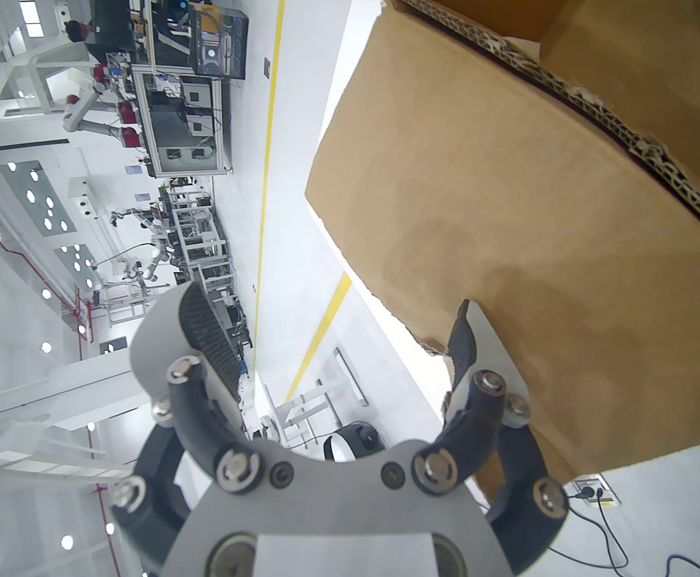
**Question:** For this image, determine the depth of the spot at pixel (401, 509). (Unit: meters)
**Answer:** 0.06 metres

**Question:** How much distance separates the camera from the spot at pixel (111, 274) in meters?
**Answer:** 5.09 metres

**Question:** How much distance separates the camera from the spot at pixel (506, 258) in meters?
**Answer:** 0.12 metres

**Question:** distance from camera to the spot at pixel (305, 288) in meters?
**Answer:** 2.29 metres

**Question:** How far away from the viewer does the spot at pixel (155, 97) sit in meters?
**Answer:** 2.70 metres

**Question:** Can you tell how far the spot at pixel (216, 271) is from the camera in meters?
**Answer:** 4.82 metres

